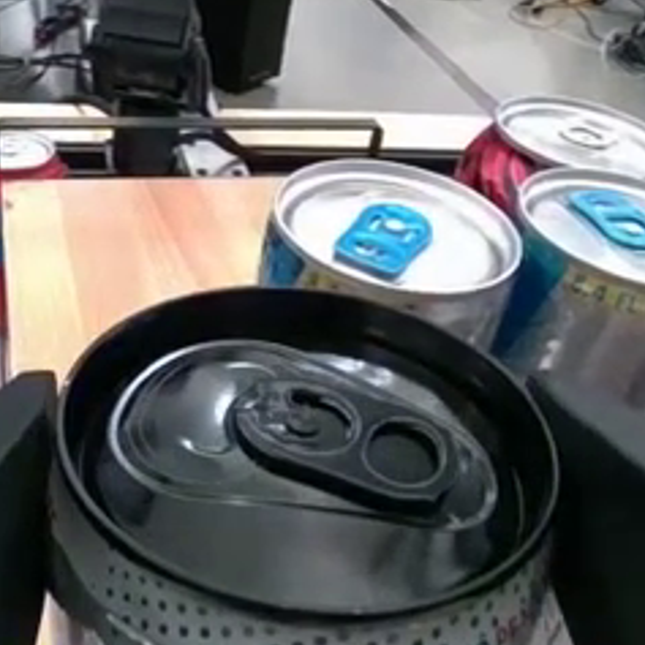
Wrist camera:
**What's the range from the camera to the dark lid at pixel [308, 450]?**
Approximately 9.2 cm.

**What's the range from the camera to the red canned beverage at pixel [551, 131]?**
Approximately 26.7 cm.

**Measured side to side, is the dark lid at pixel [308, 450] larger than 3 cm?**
yes

